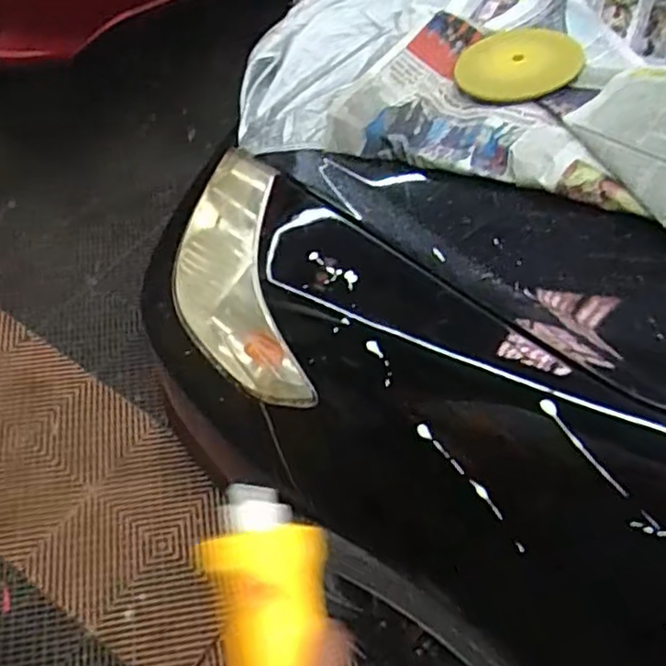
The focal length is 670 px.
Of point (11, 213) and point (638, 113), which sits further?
point (11, 213)

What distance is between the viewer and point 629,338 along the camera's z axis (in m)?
0.603

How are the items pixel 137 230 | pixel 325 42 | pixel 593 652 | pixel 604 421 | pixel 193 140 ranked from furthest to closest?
1. pixel 193 140
2. pixel 137 230
3. pixel 325 42
4. pixel 593 652
5. pixel 604 421

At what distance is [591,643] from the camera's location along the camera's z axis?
79.5cm

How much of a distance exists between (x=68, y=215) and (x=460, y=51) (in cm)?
137.2

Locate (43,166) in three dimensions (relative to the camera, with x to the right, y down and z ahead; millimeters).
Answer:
(-858, -494, 1986)

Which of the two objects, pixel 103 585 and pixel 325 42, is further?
pixel 103 585

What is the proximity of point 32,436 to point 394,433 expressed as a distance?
100.4 cm

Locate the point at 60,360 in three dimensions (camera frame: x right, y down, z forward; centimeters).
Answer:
(-65.8, 6.7, 161.5)

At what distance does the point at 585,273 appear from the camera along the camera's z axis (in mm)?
644

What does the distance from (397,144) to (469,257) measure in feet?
0.593

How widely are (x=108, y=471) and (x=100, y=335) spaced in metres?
0.354

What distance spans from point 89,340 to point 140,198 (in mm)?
498

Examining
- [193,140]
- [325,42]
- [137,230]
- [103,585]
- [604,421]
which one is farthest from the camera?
[193,140]

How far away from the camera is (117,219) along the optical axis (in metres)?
1.887

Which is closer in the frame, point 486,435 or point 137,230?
point 486,435

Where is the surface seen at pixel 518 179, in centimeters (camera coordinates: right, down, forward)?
(19.9, -16.4, 71.6)

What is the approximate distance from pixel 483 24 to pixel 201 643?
1.188 meters

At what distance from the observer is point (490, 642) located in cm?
85.5

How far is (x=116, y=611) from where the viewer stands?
4.344 feet

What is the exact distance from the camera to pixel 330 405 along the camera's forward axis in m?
0.854

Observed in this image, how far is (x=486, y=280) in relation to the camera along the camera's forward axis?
26.59 inches

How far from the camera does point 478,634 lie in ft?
2.815
